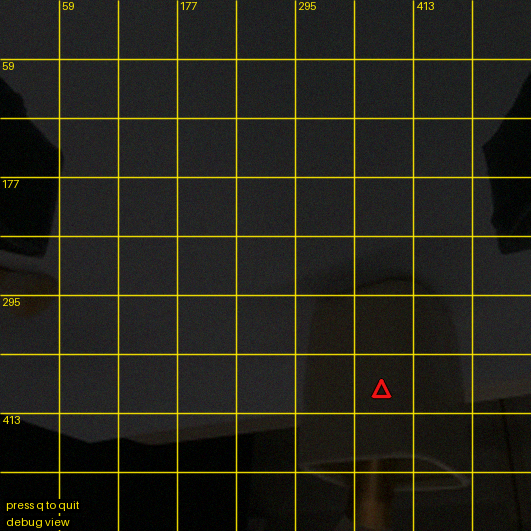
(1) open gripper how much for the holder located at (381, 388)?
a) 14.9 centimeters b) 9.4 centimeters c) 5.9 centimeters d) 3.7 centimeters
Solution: b
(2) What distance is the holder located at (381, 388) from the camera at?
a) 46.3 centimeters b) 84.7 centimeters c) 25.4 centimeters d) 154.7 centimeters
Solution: c
